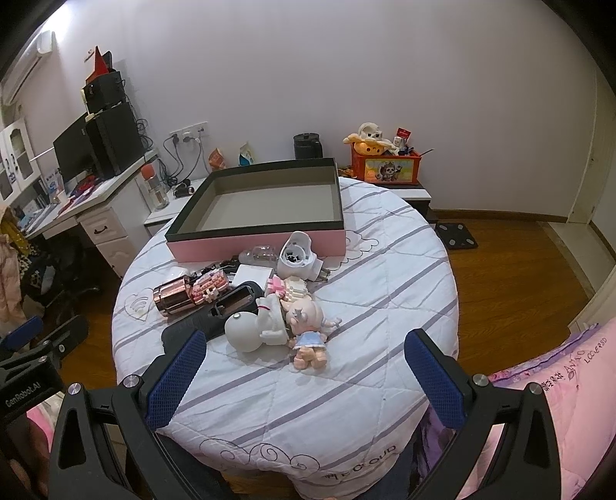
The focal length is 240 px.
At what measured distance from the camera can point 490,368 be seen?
744mm

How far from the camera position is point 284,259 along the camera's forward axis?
0.974ft

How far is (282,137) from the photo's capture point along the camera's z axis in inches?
45.01

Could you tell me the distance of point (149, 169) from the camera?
0.94 meters

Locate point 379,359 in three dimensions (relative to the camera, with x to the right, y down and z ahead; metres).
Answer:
(0.080, 0.101, 0.224)

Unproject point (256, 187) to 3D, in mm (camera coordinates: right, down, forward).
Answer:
(-106, -171, 508)

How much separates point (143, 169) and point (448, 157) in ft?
5.71

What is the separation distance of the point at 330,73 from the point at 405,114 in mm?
462

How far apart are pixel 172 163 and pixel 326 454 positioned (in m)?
1.53

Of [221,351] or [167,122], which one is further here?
[167,122]

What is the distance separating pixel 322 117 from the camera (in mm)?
1066

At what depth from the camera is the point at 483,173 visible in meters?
1.21

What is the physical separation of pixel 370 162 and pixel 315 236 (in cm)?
87.2

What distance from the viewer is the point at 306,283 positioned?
0.31 m

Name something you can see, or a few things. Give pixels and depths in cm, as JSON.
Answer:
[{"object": "striped white quilt", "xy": [366, 346], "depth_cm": 23.8}, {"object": "white round gadget", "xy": [295, 256], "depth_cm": 31.6}, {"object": "rose-gold cylinder", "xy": [173, 296], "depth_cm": 27.3}, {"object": "orange toy bin", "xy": [385, 167], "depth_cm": 103.0}, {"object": "white figurine", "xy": [254, 327], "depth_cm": 23.3}, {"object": "black case", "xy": [216, 315], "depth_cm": 26.4}]

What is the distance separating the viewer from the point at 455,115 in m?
0.97

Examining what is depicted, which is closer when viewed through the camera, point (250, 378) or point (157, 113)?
point (250, 378)

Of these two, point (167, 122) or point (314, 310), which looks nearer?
point (314, 310)
